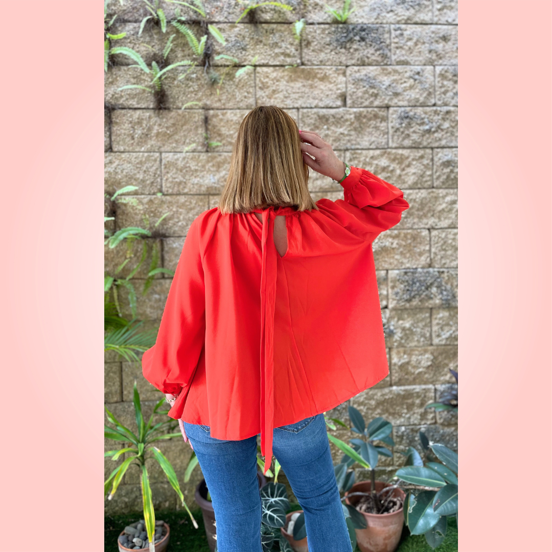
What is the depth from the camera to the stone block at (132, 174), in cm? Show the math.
Opposite edges: (104, 173), (160, 173)
Actual size parallel to the image plane ~ 28.2 cm
Size in pixels = 160 - 104 = 56 px
Focal length ~ 440 px
Depth = focal length * actual size / size in pixels = 440 * 28.2 / 56 = 221.6 cm
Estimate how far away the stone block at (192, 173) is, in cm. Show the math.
Opposite edges: (162, 173), (228, 173)
Actual size parallel to the image plane ~ 33.8 cm
Size in pixels = 228 - 162 = 66 px
Depth = focal length * actual size / size in pixels = 440 * 33.8 / 66 = 225.3 cm
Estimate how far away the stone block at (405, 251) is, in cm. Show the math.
Opposite edges: (373, 249), (429, 249)
Actual size parallel to the image plane ~ 30.3 cm
Size in pixels = 429 - 373 = 56 px
Depth = focal length * actual size / size in pixels = 440 * 30.3 / 56 = 238.1 cm
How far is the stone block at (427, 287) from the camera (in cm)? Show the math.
Opposite edges: (389, 288), (457, 287)
Actual size parallel to the image plane ~ 36.7 cm
Size in pixels = sqrt((457 - 389)**2 + (288 - 287)**2) = 68 px
Depth = focal length * actual size / size in pixels = 440 * 36.7 / 68 = 237.5 cm
